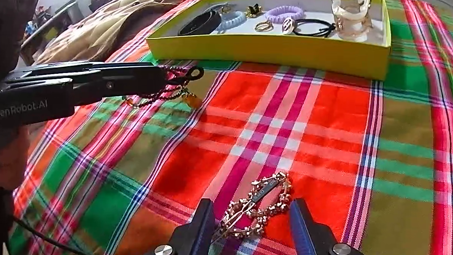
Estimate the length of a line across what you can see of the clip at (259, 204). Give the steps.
Actual size ~ 5.0 cm
Edge pixels: (228, 236), (288, 175)
Apparent size = sqrt((288 - 228)**2 + (236 - 175)**2) = 86 px
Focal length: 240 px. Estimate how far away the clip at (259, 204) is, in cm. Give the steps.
Depth = focal length * actual size / apparent size = 240 * 5.0 / 86 = 14.0 cm
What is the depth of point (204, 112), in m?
0.189
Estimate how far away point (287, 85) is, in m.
0.189
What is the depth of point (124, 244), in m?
0.128
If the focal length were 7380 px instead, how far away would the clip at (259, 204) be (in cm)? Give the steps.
Depth = focal length * actual size / apparent size = 7380 * 5.0 / 86 = 429.1 cm
